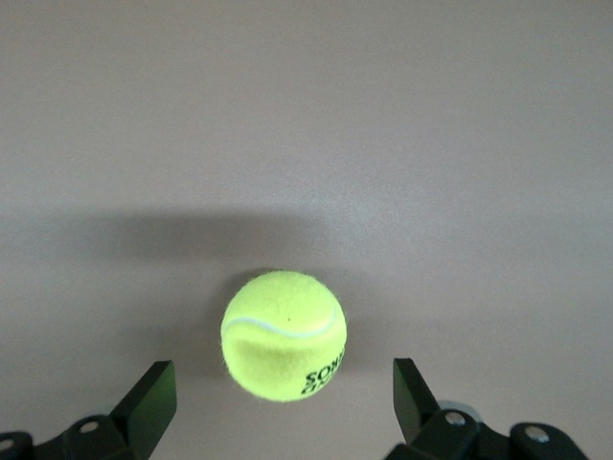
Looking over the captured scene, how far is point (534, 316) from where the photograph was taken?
0.234 m

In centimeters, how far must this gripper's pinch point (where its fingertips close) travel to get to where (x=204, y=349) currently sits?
7.4

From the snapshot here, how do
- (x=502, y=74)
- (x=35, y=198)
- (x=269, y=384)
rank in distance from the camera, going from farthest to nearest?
(x=502, y=74), (x=35, y=198), (x=269, y=384)

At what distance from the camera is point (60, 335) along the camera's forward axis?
0.209m

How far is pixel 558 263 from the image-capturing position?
0.772 ft

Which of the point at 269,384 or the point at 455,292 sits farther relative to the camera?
the point at 455,292

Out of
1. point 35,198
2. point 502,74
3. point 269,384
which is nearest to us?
point 269,384

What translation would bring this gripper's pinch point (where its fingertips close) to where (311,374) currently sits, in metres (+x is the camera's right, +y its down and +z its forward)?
(0.012, 0.003, 0.000)

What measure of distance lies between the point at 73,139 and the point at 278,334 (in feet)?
0.534

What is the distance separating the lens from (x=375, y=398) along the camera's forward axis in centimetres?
22.6

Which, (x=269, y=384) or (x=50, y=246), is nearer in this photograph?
(x=269, y=384)

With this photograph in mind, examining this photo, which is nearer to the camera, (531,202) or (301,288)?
(301,288)

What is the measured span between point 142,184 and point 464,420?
0.195 m

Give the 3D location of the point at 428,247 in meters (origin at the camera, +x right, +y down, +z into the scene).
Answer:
(0.074, 0.010, 0.228)

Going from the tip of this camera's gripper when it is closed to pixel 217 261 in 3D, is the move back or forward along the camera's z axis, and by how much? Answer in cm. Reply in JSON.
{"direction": "forward", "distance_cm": 5.3}

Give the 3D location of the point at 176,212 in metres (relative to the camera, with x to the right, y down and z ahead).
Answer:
(-0.077, -0.011, 0.215)

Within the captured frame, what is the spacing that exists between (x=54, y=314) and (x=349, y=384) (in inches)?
6.93

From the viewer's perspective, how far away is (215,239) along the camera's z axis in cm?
21.7

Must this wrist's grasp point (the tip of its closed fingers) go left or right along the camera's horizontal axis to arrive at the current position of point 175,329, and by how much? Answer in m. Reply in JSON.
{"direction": "left", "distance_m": 0.067}

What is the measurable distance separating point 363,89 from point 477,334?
168 millimetres

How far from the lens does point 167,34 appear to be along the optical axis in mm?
213

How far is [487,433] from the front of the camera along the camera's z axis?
0.103m

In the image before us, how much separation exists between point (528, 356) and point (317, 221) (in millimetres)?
160

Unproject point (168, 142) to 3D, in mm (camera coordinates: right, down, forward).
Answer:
(-81, -52, 214)

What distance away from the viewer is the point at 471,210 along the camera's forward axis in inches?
9.07

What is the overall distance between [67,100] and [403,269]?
21.9cm

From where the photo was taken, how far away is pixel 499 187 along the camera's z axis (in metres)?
0.232
